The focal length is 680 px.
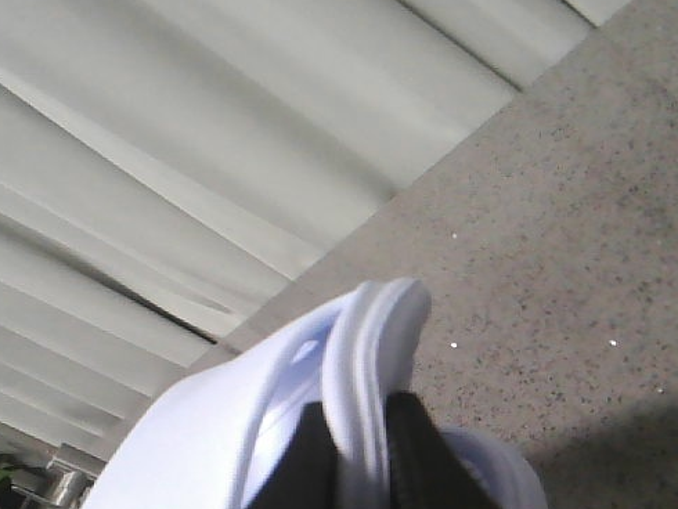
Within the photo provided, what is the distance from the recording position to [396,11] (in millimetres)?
518

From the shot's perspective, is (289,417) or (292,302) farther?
(292,302)

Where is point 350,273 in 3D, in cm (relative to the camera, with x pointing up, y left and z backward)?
(-1.8, -1.1, -64.4)

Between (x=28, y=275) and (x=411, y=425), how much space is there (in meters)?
0.913

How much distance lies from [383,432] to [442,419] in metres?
0.294

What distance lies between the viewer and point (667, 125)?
350 millimetres

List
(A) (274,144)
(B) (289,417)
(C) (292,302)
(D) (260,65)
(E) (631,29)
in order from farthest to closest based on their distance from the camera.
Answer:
1. (C) (292,302)
2. (A) (274,144)
3. (D) (260,65)
4. (E) (631,29)
5. (B) (289,417)

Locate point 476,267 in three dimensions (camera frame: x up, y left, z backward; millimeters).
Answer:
(-9, -90, -441)

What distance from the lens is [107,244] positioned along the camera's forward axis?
2.713 feet

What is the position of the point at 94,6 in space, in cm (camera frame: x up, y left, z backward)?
(21.1, 20.8, -59.5)

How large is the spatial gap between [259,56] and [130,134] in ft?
0.500

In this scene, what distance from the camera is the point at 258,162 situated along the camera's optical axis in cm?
65.9

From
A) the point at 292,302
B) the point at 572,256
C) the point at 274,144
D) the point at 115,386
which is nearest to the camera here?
the point at 572,256

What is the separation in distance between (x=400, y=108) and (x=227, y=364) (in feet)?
1.448

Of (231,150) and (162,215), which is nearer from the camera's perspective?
(231,150)

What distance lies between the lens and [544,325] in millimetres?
347

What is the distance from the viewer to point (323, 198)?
26.66 inches

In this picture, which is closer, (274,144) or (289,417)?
(289,417)

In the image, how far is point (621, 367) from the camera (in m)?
0.285

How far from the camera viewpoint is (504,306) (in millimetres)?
389

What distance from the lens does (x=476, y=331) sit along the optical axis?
399 millimetres

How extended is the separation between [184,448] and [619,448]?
0.597 ft

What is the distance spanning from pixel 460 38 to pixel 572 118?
0.426 feet
